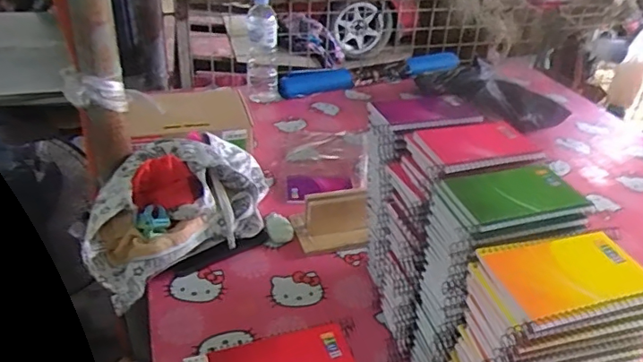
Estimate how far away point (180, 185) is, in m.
0.811
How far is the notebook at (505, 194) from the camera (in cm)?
54.8
